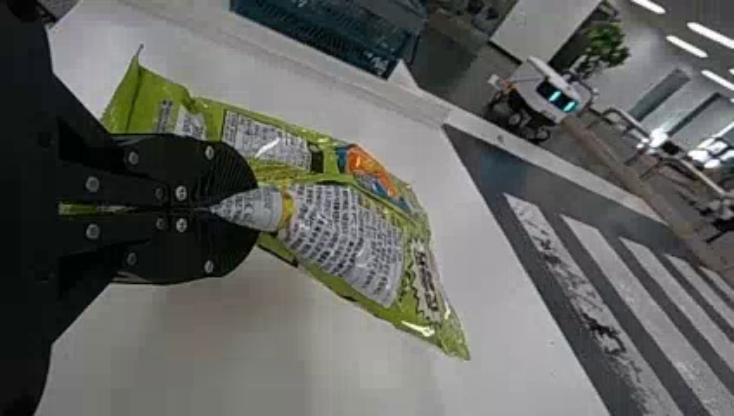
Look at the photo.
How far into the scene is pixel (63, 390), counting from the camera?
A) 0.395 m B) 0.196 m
B
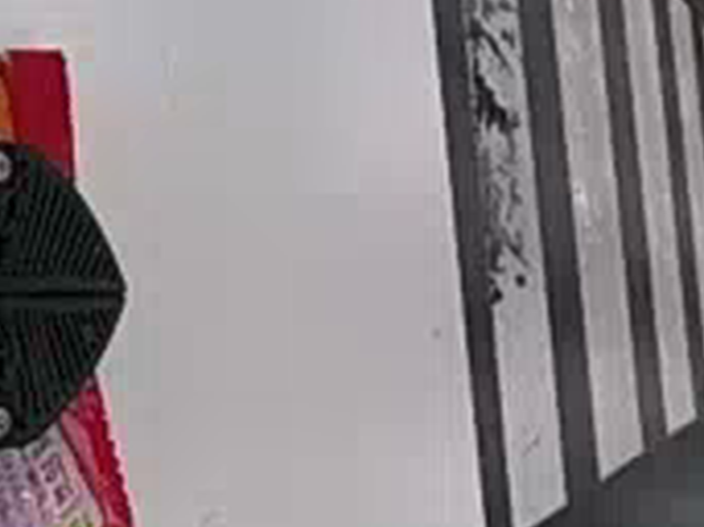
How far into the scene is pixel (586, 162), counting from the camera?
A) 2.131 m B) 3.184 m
B
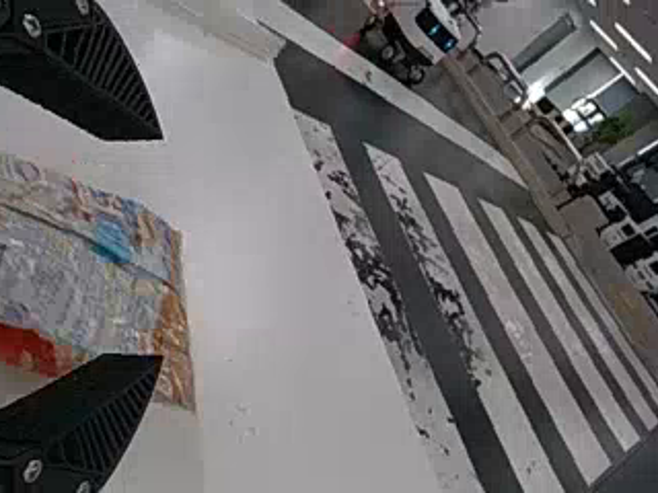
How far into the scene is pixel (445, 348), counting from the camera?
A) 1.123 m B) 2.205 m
B
